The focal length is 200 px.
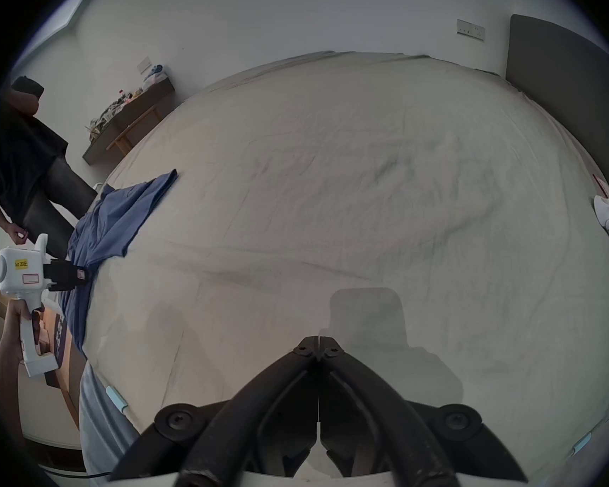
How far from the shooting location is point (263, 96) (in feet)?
1.531

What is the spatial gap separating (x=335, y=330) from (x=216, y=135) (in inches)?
17.52

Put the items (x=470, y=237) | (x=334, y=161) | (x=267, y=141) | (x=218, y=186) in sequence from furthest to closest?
(x=267, y=141)
(x=218, y=186)
(x=334, y=161)
(x=470, y=237)

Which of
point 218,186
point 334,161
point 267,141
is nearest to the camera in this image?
point 334,161

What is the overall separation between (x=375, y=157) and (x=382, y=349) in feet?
0.682

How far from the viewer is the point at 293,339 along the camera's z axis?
0.139 metres

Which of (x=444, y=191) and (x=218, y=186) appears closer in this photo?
(x=444, y=191)

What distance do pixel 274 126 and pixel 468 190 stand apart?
0.320 m

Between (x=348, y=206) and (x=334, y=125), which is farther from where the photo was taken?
(x=334, y=125)

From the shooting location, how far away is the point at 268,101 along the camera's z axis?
1.400ft

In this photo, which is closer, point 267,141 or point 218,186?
point 218,186

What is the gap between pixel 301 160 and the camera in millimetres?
245

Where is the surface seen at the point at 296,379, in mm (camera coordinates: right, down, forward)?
(-4, 54, 67)

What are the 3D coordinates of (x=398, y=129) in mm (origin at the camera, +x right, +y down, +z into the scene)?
(135, -171, 245)

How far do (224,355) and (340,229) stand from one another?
15.0 centimetres

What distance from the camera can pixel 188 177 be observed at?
0.307 meters

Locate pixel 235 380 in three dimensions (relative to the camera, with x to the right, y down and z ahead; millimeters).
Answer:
(-57, 108, 131)

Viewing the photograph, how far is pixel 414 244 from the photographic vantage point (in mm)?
153

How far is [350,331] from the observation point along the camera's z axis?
132mm

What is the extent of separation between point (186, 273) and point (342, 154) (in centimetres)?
23.1

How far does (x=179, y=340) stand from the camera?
160mm

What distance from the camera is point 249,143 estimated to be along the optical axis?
1.015 ft

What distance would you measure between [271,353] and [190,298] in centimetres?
10.5
